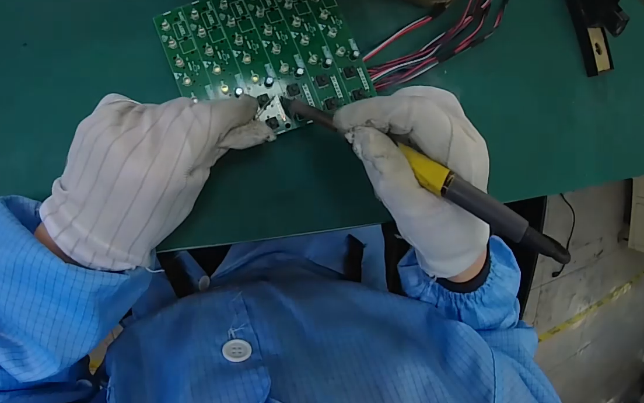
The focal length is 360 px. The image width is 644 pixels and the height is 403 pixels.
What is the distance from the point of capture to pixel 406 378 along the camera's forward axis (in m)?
0.222

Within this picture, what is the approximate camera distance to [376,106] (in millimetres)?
187

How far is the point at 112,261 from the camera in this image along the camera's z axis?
0.175 meters

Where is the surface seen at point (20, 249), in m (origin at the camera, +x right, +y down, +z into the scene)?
(-0.159, 0.027, 0.140)

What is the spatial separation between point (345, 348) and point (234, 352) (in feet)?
0.262

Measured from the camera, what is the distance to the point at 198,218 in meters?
0.273

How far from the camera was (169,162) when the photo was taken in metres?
0.156

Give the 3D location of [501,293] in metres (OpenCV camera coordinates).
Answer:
(0.157, 0.075, 0.271)

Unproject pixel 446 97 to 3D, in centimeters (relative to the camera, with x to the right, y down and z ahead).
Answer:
(8.6, -6.8, 22.4)

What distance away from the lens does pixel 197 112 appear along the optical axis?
0.552 feet

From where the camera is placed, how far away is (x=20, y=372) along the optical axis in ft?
0.470

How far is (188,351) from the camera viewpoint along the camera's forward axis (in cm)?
22.3

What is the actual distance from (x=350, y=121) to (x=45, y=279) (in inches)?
7.43

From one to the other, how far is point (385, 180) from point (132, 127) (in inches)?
5.16

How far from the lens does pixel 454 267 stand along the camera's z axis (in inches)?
9.08
